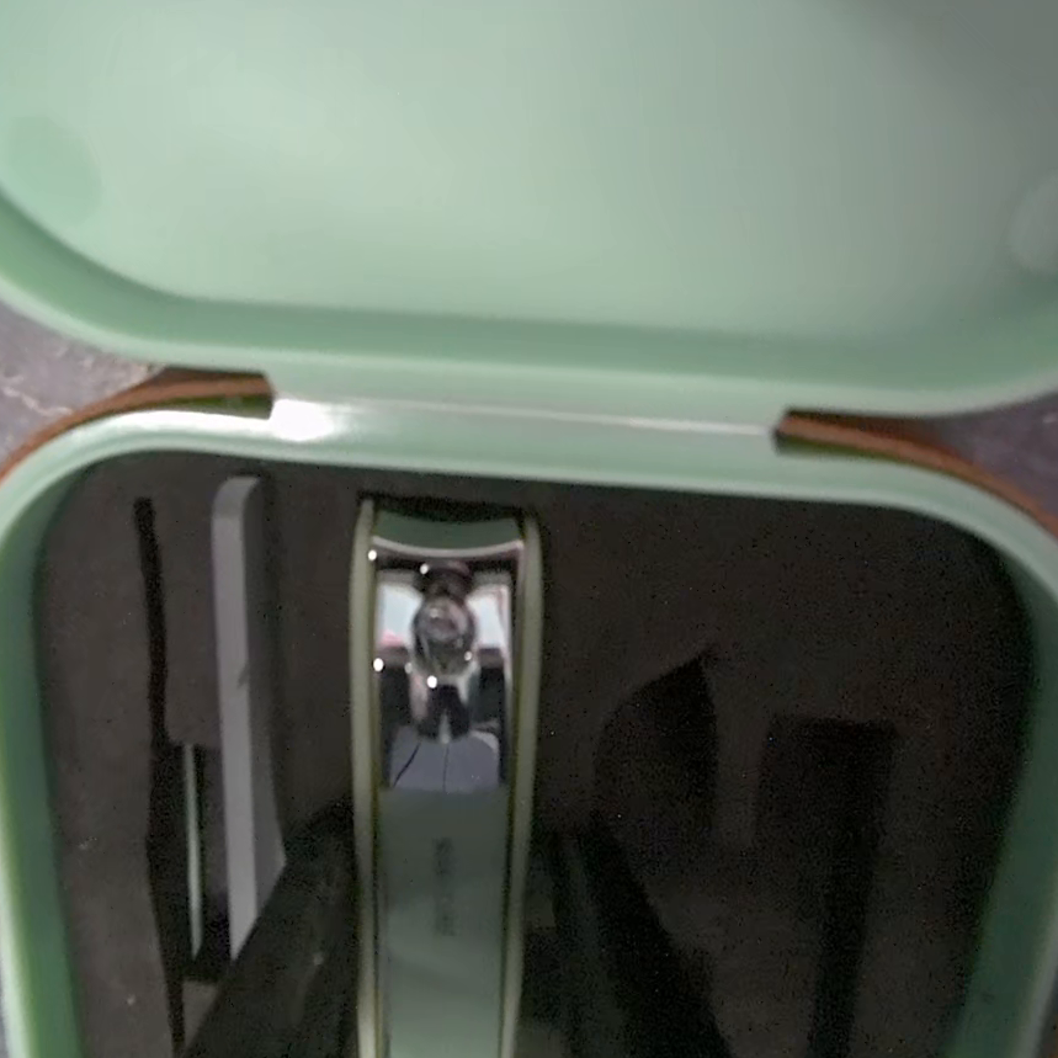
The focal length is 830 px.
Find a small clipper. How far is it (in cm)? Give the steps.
Pixel: (445, 578)
Edge pixels: (357, 836), (528, 838)
Apparent size = √((528 - 357)² + (838 - 836)²) = 171 px
Actual size ≈ 1.8 cm
Depth = focal length · actual size / apparent size = 830 · 1.8 / 171 = 8.7 cm
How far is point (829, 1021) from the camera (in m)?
0.094
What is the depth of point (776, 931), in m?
0.093
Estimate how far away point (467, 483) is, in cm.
8.1
